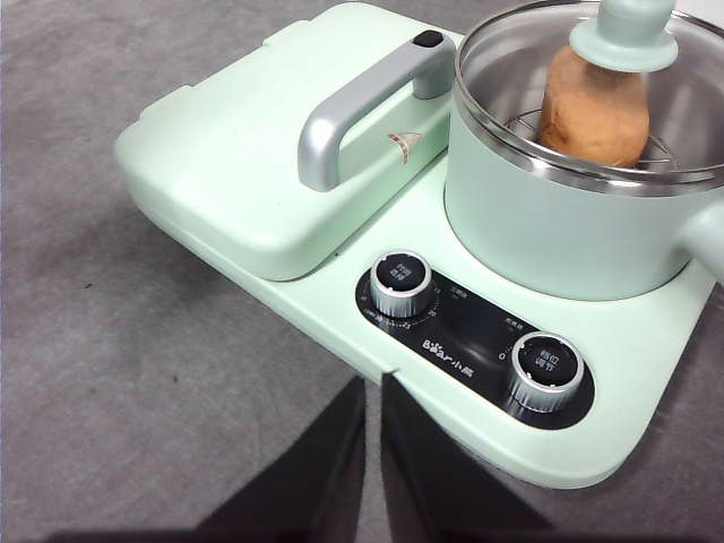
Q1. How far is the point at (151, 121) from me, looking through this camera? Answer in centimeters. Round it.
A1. Close to 35 cm.

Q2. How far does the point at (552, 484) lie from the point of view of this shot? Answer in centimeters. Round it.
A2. Approximately 23 cm.

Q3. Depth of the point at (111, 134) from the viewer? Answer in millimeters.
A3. Roughly 485 mm from the viewpoint.

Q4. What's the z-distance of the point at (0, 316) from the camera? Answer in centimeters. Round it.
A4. Close to 36 cm.

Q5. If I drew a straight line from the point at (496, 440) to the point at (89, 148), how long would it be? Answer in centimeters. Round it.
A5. It comes to 44 cm.

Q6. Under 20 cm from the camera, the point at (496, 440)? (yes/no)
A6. No

